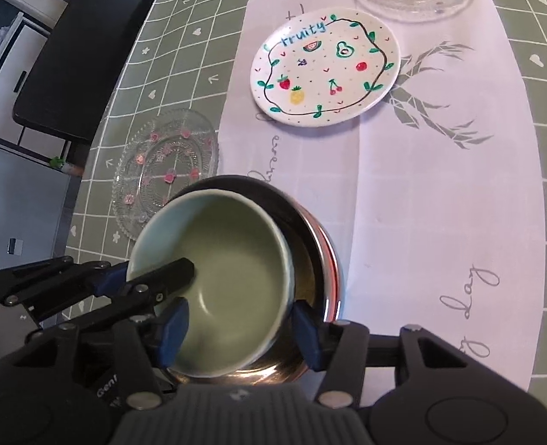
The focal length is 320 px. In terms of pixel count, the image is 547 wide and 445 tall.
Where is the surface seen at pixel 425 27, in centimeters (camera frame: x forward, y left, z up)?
(25.0, -15.2, 18.7)

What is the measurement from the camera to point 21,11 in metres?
1.130

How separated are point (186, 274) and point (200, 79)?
27.1 cm

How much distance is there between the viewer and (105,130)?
40.8 centimetres

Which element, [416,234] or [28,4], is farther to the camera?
[28,4]

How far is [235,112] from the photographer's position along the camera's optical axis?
31.9 centimetres

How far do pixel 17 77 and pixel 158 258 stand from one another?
1889 millimetres

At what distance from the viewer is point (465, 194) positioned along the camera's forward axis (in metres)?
0.213

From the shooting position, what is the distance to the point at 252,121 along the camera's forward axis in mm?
308

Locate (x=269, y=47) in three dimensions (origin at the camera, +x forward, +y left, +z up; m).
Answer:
(0.307, 0.001, 0.183)

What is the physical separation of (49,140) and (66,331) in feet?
6.429

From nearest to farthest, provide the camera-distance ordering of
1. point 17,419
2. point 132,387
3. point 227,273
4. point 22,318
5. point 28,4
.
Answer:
point 17,419, point 132,387, point 22,318, point 227,273, point 28,4

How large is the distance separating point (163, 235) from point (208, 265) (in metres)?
0.030

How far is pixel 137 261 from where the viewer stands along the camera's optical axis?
0.166 m

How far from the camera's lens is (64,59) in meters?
0.400

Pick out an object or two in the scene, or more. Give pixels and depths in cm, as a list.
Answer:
- steel bowl (326,285): 14.5 cm

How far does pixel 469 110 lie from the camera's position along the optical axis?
0.221 meters

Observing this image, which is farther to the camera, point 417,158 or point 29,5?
point 29,5
